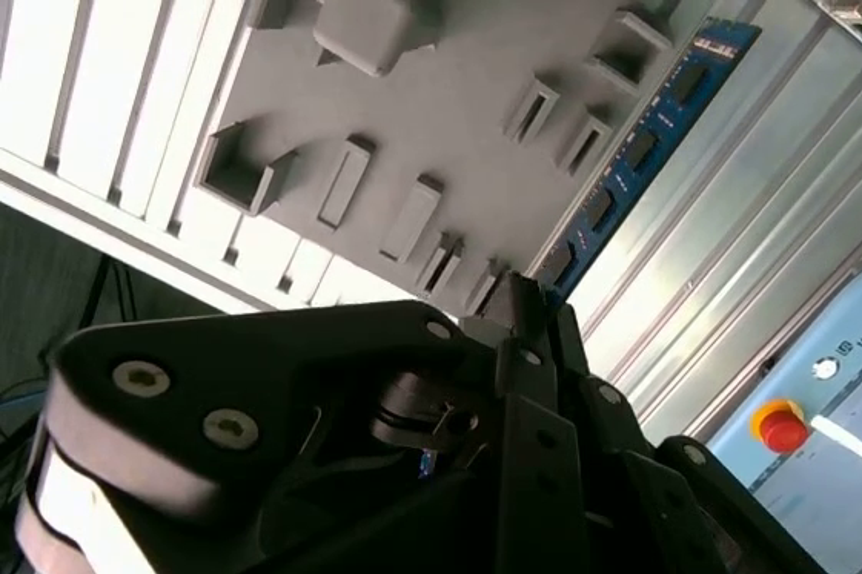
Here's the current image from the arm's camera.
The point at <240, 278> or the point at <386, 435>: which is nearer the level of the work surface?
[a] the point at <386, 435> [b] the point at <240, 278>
b
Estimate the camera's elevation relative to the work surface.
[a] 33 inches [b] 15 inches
b
